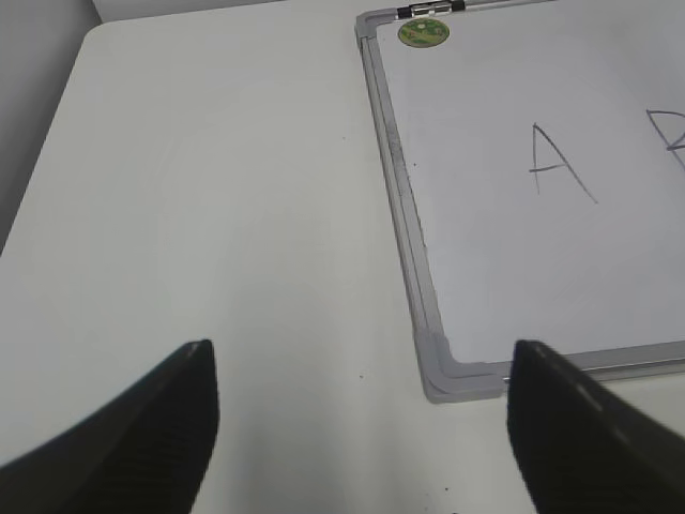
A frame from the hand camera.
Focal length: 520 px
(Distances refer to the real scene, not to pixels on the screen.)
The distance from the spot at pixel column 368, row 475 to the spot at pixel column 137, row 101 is 43.1 cm.
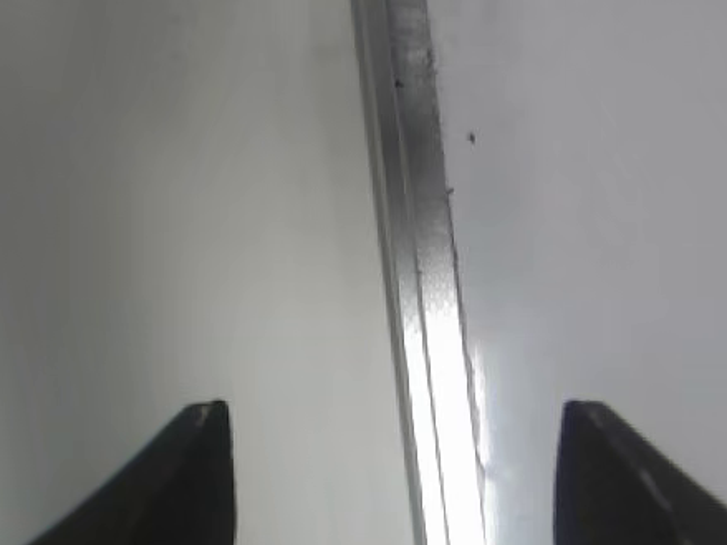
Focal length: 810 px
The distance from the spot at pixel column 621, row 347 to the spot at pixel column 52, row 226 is 15.6 cm.
